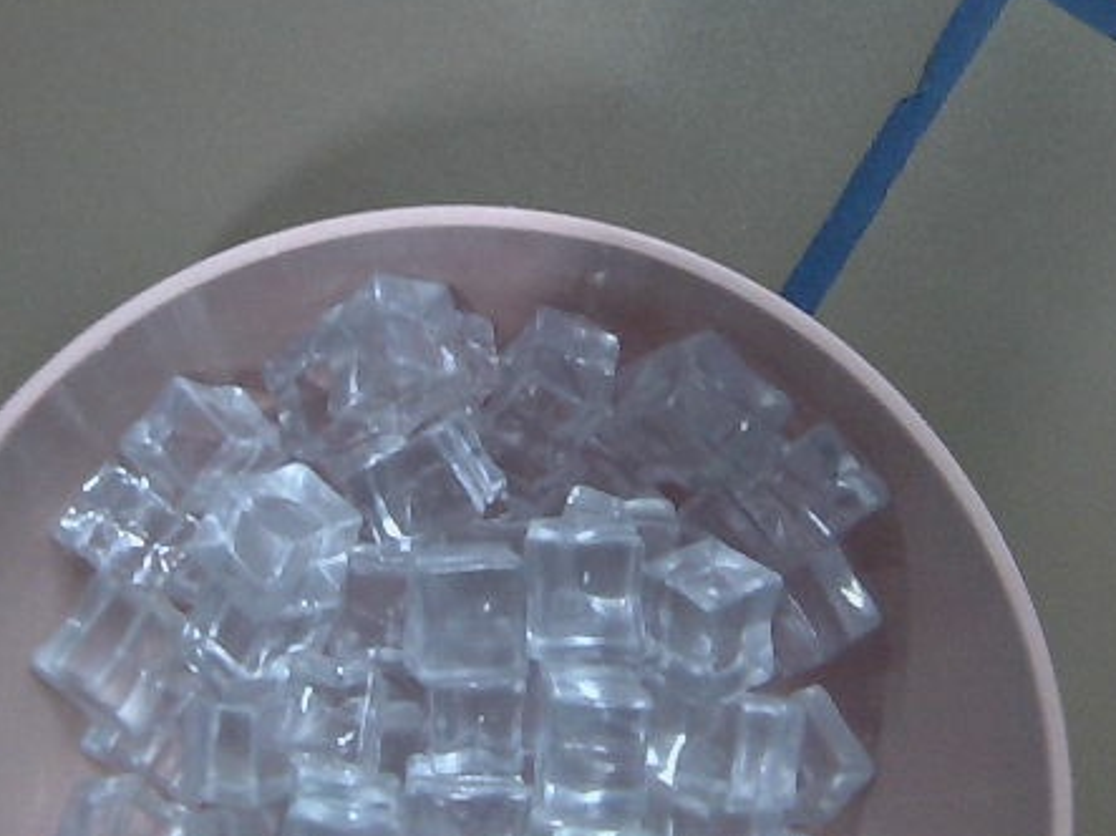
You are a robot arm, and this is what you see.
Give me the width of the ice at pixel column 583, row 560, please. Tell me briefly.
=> 0.9 inches or so.
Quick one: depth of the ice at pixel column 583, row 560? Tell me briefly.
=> Close to 8.9 inches.
